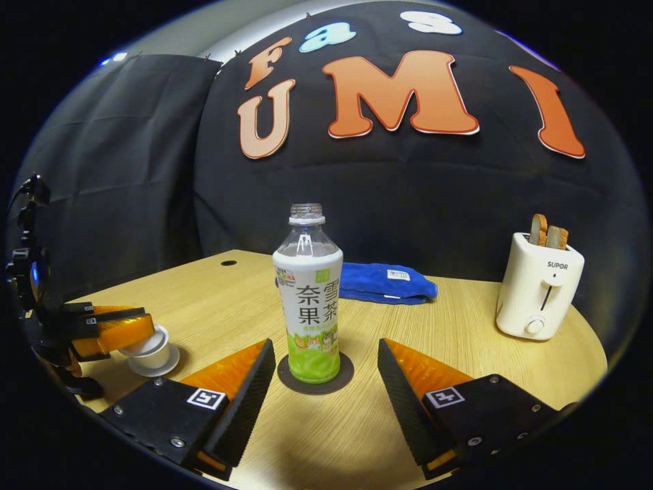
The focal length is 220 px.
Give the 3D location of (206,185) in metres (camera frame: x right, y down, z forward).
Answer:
(-0.540, -0.309, 0.848)

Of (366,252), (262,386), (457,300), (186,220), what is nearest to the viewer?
(262,386)

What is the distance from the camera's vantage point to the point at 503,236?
354mm

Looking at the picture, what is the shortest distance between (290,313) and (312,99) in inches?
24.37

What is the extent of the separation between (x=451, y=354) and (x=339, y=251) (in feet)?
0.76

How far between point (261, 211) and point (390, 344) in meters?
0.65

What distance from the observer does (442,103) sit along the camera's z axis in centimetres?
32.0

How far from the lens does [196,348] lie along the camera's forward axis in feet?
0.81

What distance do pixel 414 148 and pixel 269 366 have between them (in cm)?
48.6

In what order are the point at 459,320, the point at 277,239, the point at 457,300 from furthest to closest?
the point at 277,239 > the point at 457,300 > the point at 459,320

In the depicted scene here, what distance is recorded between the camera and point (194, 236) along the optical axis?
0.92 m

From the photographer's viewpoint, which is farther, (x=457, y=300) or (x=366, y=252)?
(x=366, y=252)

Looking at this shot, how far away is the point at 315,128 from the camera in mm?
509

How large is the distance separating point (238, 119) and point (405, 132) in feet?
2.14

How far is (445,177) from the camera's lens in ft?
1.27

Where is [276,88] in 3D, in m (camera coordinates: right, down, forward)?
(-0.169, -0.615, 0.551)

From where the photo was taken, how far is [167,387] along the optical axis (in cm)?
5.5

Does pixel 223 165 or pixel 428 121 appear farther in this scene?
pixel 223 165

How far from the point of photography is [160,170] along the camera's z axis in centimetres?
71.3

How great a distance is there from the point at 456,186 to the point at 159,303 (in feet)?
2.33

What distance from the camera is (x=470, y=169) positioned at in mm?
348

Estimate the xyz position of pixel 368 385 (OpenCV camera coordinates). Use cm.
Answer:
(4.8, 18.1, 19.7)

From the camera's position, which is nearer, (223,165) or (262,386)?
(262,386)
